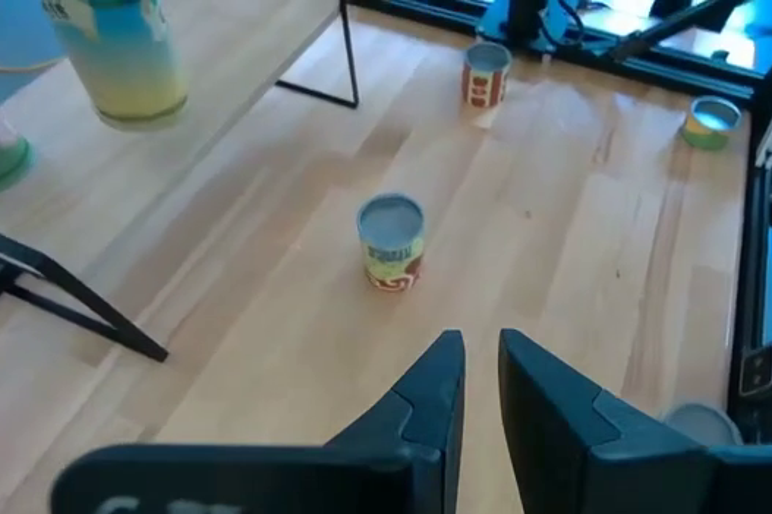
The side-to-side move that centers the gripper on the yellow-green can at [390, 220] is 5.1 centimeters left.
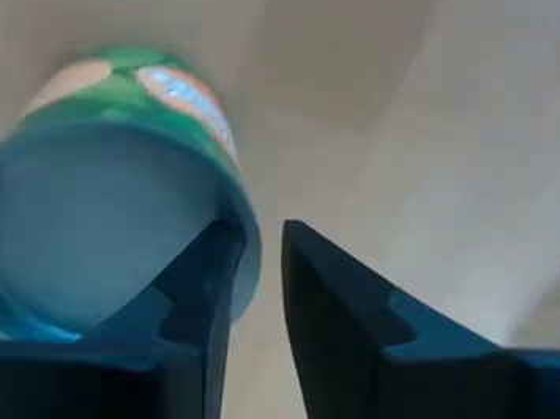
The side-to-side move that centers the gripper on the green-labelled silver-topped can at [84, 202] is 3.7 centimeters left.
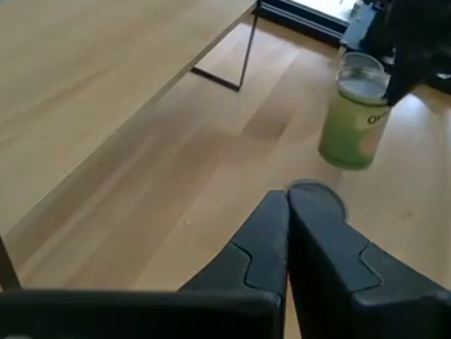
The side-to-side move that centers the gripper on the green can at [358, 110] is 11.6 centimeters right.
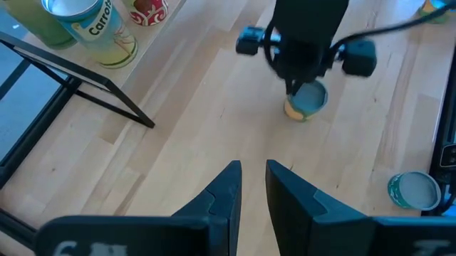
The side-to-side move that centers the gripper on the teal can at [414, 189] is 29.9 centimeters right.
